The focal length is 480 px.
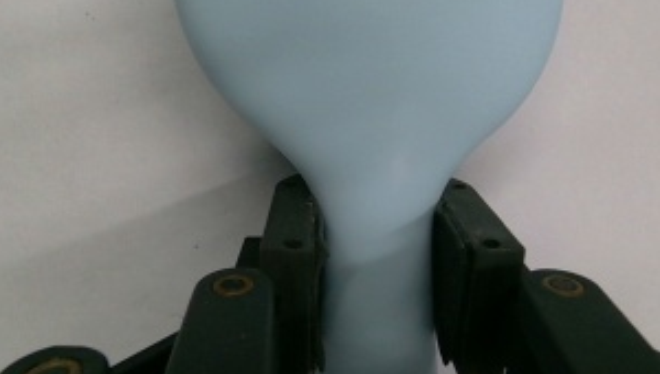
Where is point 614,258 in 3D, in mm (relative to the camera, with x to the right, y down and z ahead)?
(75, 19, 122)

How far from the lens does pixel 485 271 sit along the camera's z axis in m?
0.07

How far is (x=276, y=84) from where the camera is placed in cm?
7.6

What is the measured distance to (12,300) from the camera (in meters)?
0.10

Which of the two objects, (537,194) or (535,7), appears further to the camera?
(537,194)

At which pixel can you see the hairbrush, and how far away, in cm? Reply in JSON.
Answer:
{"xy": [368, 60], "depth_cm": 7.5}

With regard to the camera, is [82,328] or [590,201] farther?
[590,201]

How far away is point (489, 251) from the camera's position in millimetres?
71

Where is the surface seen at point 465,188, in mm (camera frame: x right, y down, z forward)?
(26, 0, 92)

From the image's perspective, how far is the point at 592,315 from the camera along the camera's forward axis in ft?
0.21

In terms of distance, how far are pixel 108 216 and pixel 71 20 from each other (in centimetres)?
4.5

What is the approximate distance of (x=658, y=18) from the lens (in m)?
0.13

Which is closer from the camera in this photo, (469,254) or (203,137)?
(469,254)

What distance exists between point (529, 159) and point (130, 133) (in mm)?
97

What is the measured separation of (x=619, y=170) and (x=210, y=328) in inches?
4.50

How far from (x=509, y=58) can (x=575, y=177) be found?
60 mm

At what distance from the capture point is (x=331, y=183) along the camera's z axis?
79 mm

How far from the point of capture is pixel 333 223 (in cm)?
8.1
